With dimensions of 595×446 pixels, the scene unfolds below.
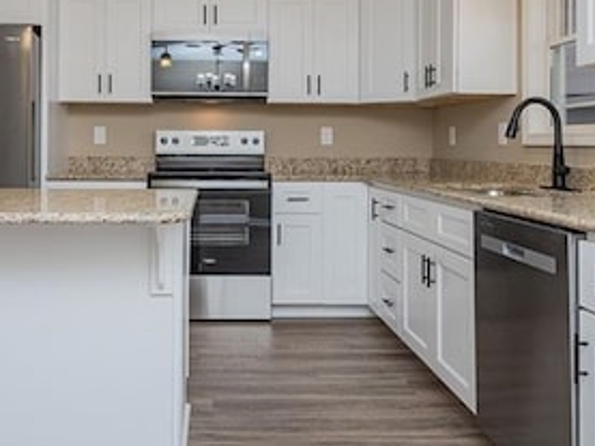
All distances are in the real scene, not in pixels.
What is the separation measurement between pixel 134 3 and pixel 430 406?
9.82ft

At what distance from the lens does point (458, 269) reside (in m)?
2.78

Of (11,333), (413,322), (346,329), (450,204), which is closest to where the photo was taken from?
(11,333)

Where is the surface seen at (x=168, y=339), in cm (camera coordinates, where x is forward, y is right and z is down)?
(228, -41, 36)

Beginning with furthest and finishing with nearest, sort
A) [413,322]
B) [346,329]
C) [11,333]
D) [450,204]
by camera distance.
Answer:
[346,329] > [413,322] > [450,204] > [11,333]

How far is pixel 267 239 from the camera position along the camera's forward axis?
4.25 metres

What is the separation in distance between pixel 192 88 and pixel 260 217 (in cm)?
97

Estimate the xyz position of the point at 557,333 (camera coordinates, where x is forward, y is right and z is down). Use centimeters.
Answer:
(195, 69, 29)

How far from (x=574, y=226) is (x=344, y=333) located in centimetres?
235

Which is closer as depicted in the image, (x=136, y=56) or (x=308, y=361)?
(x=308, y=361)

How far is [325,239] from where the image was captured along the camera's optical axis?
4349 millimetres

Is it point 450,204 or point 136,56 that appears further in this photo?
point 136,56

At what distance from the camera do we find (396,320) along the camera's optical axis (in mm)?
3793

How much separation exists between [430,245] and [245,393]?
3.33 ft

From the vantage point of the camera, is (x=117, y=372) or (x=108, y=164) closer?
(x=117, y=372)

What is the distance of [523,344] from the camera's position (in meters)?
2.16

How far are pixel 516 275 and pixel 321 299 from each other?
2297 millimetres

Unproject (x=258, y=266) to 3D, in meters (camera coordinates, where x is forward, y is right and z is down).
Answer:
(4.24, -0.23, 0.25)

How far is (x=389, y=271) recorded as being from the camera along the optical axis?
393 cm

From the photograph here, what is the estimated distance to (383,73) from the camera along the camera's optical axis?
4.44 m

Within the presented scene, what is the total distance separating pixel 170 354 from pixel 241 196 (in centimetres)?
199

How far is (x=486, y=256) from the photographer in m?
2.39

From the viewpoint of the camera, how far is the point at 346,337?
3.97 m
